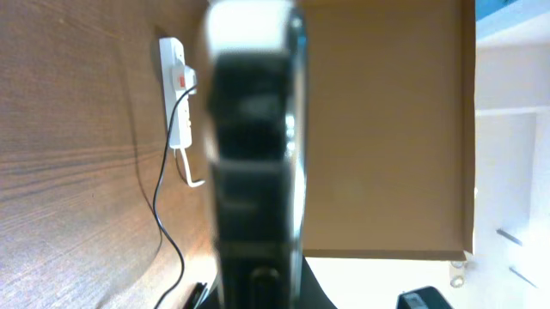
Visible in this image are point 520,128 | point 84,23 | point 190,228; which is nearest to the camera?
point 84,23

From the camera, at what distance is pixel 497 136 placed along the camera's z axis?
2.385 metres

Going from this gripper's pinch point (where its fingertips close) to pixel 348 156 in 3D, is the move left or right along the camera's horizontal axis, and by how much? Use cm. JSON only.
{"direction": "right", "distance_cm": 23.4}

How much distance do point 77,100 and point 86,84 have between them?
0.027 meters

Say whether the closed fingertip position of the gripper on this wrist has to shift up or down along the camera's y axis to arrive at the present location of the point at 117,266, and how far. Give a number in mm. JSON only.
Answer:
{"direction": "down", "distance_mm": 112}

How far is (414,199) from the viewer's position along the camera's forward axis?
2.888 feet

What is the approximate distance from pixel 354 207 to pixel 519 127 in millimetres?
2375

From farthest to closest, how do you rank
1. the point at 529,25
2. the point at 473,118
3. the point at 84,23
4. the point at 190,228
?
the point at 529,25 → the point at 473,118 → the point at 190,228 → the point at 84,23

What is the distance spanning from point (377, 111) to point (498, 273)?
2661 mm

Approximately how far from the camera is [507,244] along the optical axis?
2.476 metres

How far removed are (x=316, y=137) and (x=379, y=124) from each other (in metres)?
0.200

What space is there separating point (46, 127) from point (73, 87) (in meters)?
0.061

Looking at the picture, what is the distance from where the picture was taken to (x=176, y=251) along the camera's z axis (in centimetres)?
53.8

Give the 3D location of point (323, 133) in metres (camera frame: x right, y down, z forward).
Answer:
(0.154, -0.069, 0.896)

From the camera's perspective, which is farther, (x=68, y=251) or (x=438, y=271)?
(x=438, y=271)

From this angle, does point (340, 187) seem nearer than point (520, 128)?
Yes

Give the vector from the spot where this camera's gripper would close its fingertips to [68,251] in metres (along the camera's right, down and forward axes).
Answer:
(-0.214, 0.067, 0.191)

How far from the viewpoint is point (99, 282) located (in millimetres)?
328

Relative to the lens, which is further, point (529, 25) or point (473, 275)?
point (473, 275)

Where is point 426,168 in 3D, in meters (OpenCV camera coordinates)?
(0.473, 0.043, 0.869)

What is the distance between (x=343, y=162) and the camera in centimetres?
89.5

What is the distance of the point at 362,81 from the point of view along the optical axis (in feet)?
2.872

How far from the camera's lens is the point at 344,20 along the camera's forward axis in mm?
874

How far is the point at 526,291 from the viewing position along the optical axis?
249.2 centimetres

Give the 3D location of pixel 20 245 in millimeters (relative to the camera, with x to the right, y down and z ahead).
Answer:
(-220, 78, 238)

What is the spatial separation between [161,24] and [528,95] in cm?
294.3

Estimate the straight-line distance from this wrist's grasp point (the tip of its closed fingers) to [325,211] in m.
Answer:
0.848
